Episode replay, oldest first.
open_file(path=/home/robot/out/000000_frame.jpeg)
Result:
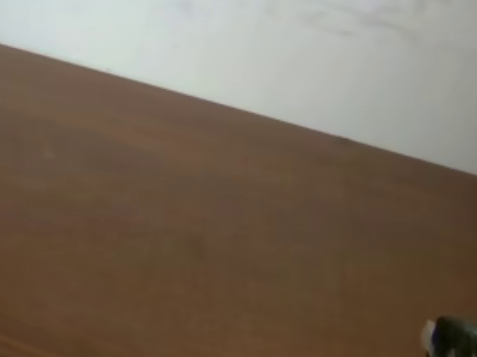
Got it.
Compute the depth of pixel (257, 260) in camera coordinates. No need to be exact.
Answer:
42 centimeters
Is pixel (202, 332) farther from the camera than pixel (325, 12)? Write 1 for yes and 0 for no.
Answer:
0
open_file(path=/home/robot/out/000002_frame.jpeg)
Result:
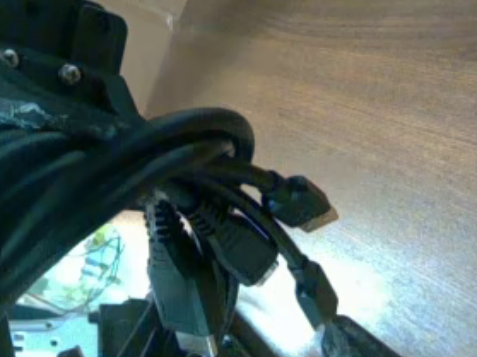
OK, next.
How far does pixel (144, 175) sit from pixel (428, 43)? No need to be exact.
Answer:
43 centimeters
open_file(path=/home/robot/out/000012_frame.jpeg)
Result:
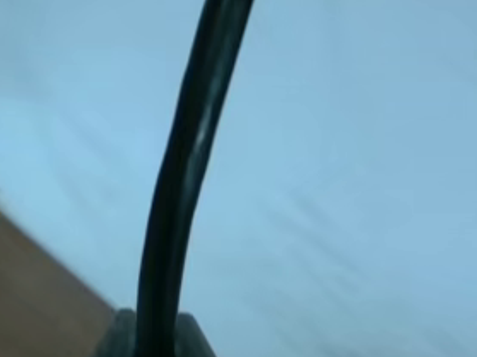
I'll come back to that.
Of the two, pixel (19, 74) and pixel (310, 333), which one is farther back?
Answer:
pixel (310, 333)
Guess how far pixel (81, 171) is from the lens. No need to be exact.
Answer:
36 centimeters
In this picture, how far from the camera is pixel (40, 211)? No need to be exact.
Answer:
40 centimeters
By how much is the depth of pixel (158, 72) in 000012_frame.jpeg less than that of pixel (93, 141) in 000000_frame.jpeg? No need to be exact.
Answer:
20 centimeters
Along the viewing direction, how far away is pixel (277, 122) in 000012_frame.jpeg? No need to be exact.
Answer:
30 centimeters
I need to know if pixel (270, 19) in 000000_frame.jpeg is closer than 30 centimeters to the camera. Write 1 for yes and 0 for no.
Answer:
0
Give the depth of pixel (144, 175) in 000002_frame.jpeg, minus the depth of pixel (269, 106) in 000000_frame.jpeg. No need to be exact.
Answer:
-51 centimeters
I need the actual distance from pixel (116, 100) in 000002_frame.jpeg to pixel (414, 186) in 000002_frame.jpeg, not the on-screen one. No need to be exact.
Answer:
35 centimeters
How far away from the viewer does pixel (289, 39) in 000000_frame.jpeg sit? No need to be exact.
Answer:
60 centimeters
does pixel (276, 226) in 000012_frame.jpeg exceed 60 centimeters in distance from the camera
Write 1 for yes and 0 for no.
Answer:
0
